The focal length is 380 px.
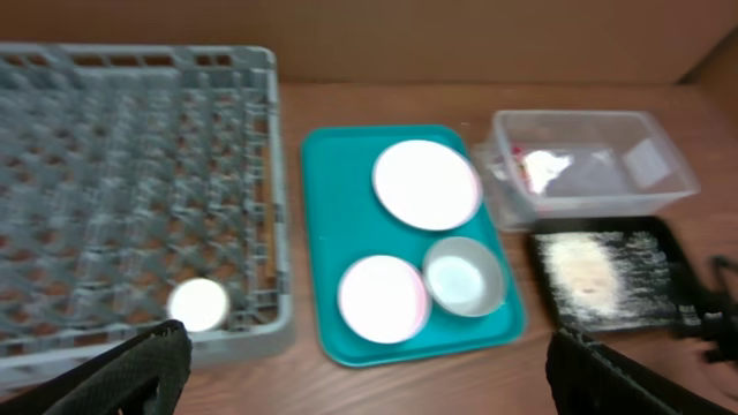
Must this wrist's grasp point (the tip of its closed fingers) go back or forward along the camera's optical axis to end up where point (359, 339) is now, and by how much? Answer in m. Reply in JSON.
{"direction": "forward", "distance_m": 0.419}

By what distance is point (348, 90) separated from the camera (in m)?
0.773

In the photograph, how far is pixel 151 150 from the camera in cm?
59.9

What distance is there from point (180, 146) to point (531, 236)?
608 millimetres

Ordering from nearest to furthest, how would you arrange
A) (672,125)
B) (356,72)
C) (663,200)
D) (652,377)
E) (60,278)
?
1. (652,377)
2. (60,278)
3. (663,200)
4. (356,72)
5. (672,125)

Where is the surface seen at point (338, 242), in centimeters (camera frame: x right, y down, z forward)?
(-5.0, 5.4, 58.9)

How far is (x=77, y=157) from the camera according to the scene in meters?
0.565

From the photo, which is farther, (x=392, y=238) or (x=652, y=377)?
(x=392, y=238)

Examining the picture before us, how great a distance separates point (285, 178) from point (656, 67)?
0.908 m

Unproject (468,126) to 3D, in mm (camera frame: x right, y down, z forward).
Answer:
(201, -168, 767)

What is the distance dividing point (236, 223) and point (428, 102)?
1.520 ft

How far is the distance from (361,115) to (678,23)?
0.696 metres

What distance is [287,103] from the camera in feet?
2.396

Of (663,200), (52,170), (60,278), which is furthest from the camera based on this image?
(663,200)

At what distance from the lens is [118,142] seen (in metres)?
0.594

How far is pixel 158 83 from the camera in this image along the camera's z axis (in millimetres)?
653

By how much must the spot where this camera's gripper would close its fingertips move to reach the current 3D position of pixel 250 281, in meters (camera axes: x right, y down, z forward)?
(-0.167, 0.070, 0.430)

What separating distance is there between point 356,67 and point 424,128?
0.189m

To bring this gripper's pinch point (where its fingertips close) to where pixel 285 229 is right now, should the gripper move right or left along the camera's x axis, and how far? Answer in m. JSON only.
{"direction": "left", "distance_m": 0.108}

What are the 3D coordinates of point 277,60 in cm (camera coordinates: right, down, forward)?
(-17.8, -28.2, 71.3)

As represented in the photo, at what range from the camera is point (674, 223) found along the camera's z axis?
710 mm

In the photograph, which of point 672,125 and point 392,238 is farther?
point 672,125

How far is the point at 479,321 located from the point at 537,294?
4.59 inches

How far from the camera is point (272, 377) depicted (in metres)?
0.480

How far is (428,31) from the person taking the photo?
70.6cm

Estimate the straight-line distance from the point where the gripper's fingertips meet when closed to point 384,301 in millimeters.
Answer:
439

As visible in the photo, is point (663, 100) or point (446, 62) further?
point (663, 100)
